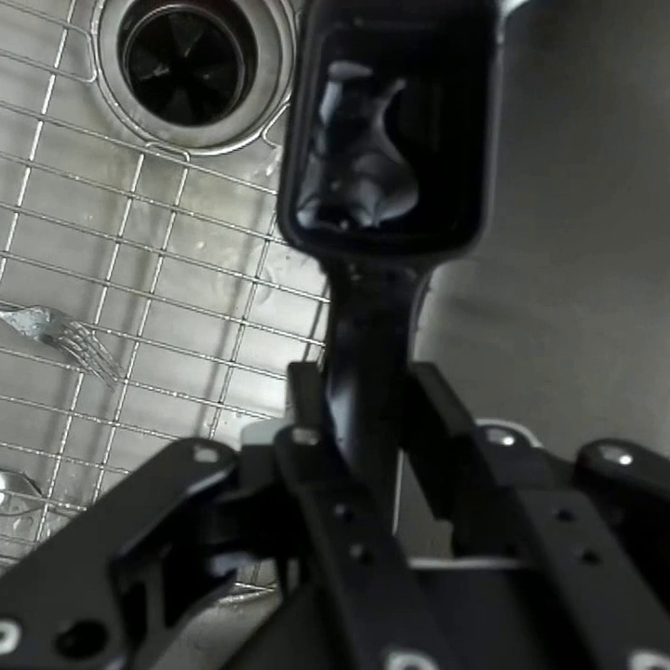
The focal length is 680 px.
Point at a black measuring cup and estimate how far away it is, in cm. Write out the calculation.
Pixel: (393, 140)
Edge pixels: (282, 233), (461, 254)
Apparent size = √((461 - 282)² + (254 - 233)²) = 180 px
True size ≈ 3.9 cm
Depth = focal length × true size / apparent size = 680 × 3.9 / 180 = 14.7 cm
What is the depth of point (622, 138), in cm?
31.8
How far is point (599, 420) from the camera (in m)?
0.290
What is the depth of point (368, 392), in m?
0.157
